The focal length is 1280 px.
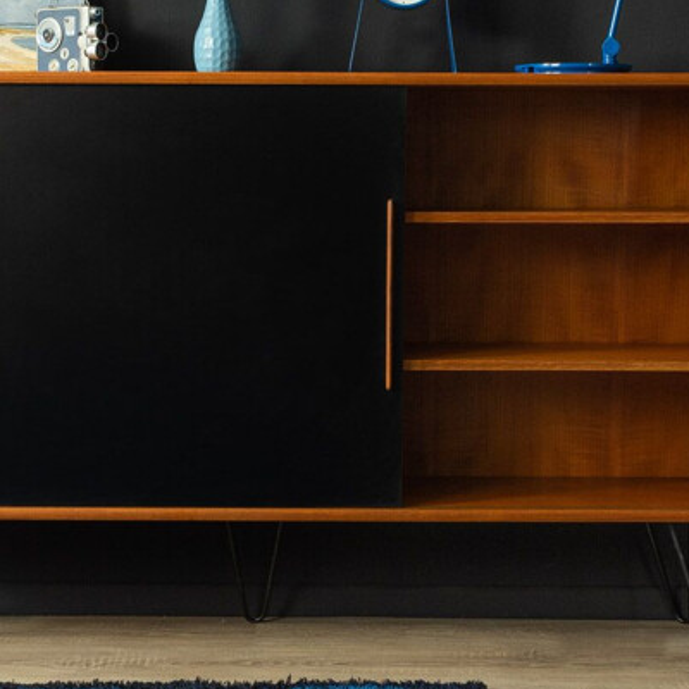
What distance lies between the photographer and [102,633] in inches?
128

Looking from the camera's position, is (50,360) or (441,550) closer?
(50,360)

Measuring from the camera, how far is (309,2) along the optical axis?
319 centimetres

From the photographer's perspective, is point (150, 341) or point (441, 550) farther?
point (441, 550)

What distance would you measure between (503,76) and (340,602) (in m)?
1.42

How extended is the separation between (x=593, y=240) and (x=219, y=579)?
130 centimetres

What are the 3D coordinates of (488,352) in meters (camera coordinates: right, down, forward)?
(0.35, 0.02, 3.16)

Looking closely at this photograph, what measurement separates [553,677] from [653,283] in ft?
3.28

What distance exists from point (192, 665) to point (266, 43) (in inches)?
60.2

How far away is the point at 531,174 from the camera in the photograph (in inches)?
128

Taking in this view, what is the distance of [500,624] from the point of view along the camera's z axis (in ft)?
11.1

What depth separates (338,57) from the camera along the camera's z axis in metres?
3.21

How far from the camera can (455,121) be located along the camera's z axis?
10.6ft

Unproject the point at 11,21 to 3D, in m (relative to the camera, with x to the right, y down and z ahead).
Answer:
(-0.84, -0.81, 3.12)

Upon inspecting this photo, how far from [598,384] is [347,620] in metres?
0.89

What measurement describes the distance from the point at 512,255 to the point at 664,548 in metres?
0.87

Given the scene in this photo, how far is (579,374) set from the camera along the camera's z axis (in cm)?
337

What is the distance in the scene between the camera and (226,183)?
286 cm

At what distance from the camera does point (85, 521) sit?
318 centimetres

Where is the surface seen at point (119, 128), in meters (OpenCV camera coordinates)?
(-0.50, -0.49, 2.83)
